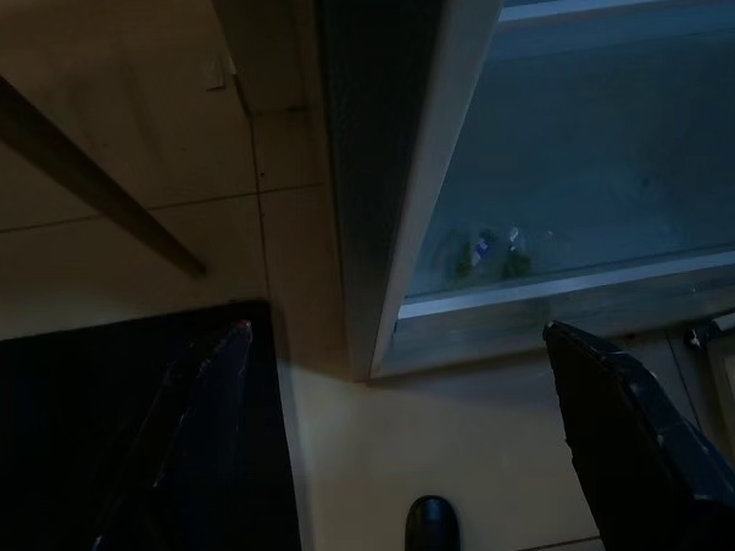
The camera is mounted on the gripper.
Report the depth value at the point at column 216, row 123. 825mm
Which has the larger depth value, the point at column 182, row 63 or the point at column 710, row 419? The point at column 182, row 63
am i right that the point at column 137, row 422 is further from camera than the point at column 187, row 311 Nope
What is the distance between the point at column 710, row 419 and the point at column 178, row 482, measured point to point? 813mm
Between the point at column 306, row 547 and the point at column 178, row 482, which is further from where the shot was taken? The point at column 306, row 547
